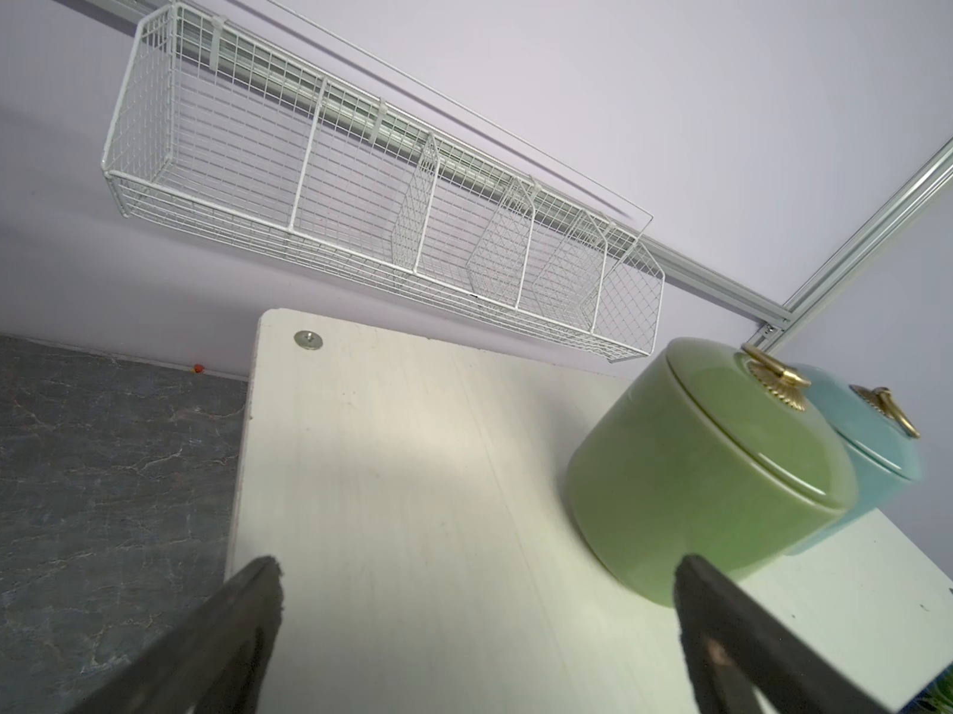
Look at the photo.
1. Before the grasp: does the olive green canister fit within a 2 in grip aperture?
nope
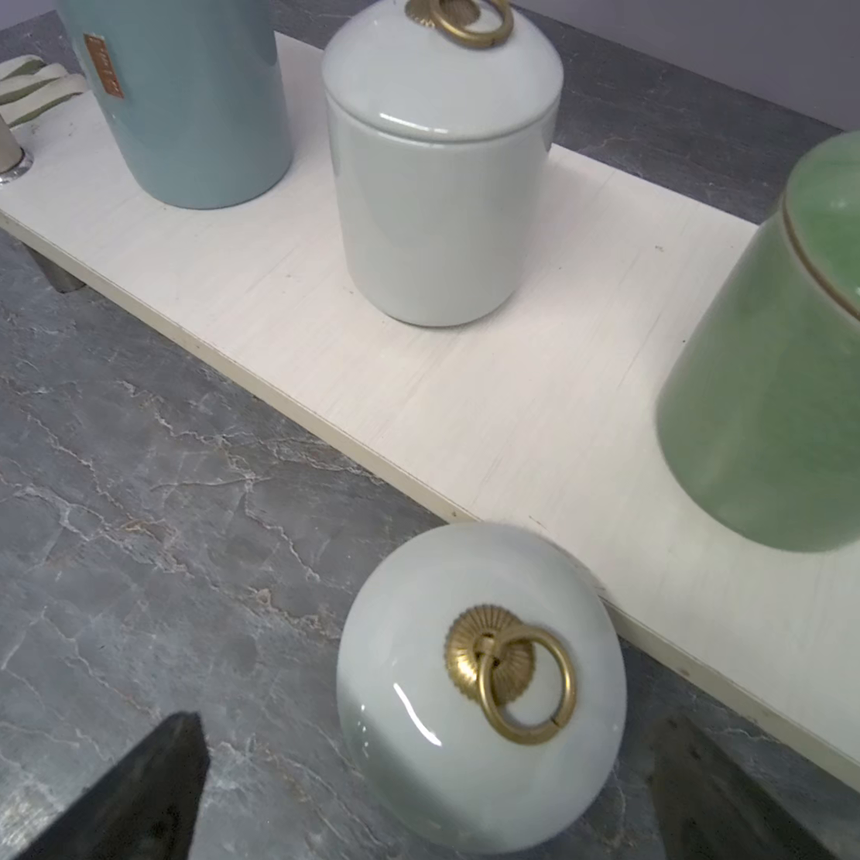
2. Before the grasp: does the white glossy ceramic canister fit within a 1.6 in grip aperture?
nope
